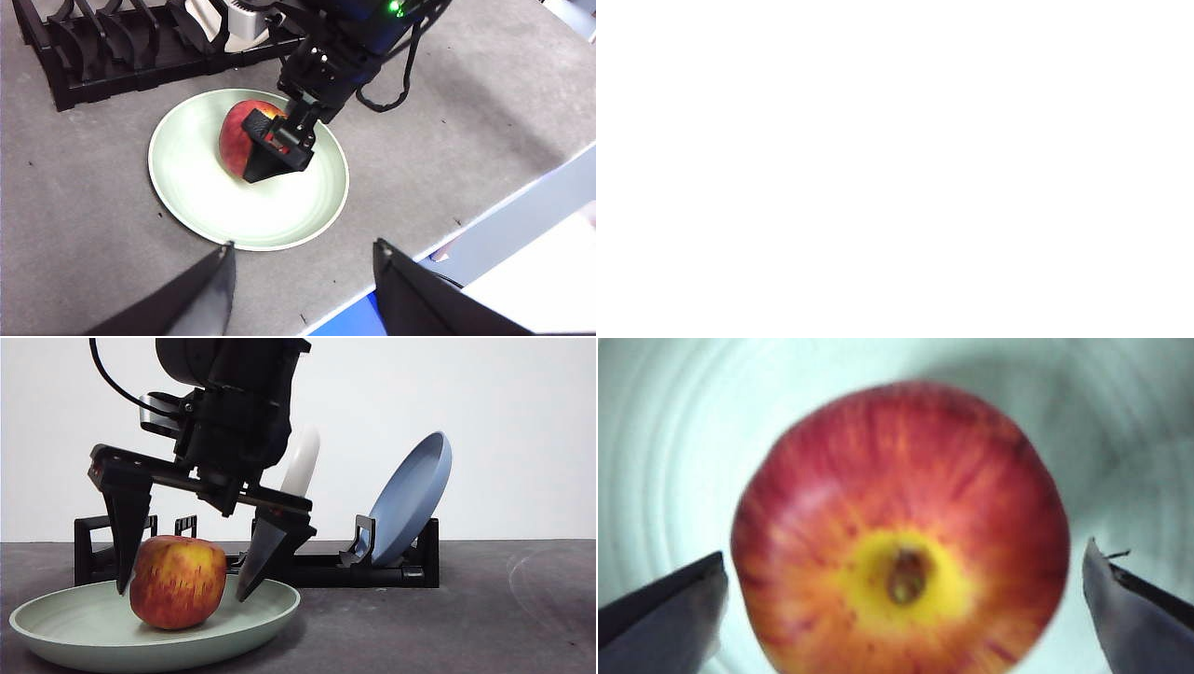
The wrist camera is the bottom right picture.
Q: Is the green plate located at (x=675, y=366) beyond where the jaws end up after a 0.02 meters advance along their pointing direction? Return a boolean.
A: true
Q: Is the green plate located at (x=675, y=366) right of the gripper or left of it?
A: left
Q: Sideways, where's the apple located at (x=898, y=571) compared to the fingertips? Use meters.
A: left 0.002 meters
